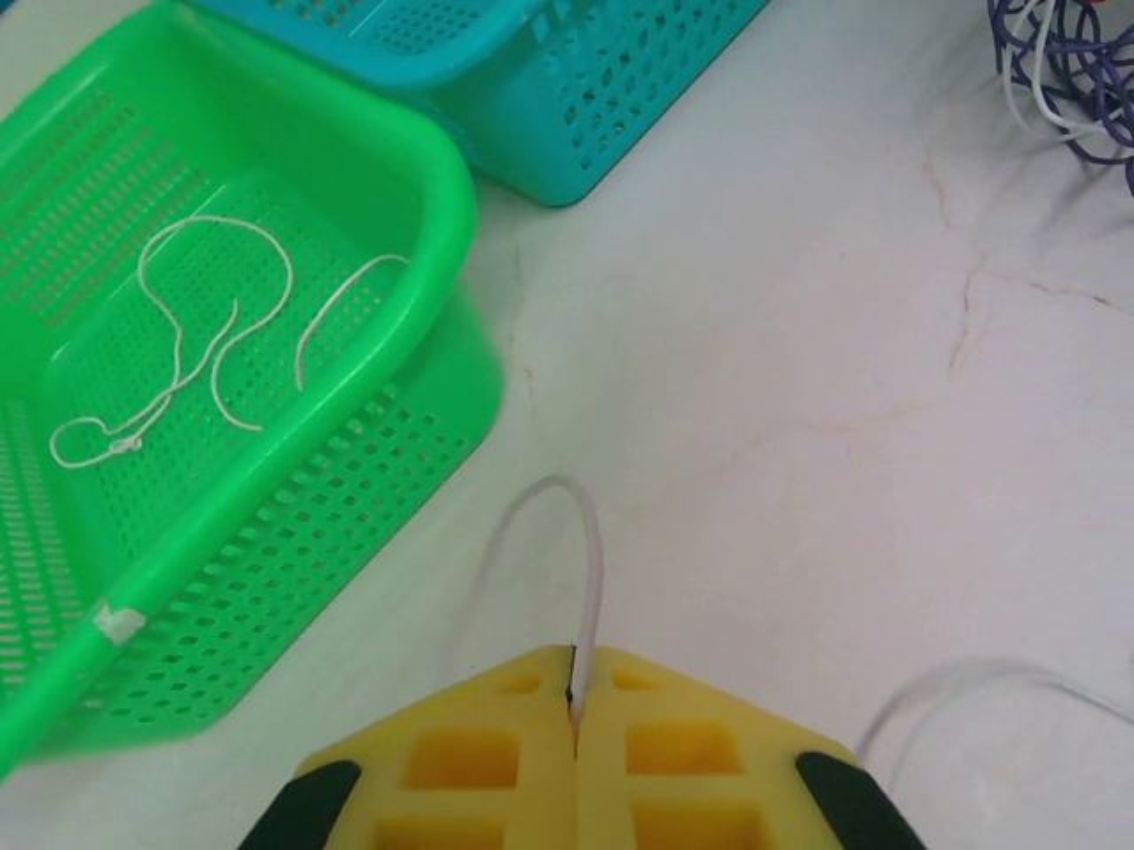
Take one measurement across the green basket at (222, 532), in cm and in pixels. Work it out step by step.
Real span ≈ 26.1 cm
Edge pixels: (250, 38), (250, 686)
Span in pixels = 686 - 38 = 648 px
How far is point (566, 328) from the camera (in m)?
0.280
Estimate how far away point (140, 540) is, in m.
0.320
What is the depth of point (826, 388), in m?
0.223
